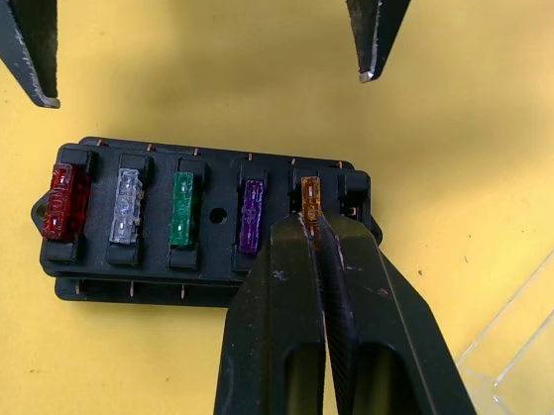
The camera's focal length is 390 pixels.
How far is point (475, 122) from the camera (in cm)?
17.0
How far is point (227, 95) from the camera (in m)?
0.152
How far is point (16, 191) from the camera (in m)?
0.133
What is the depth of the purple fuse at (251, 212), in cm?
11.8
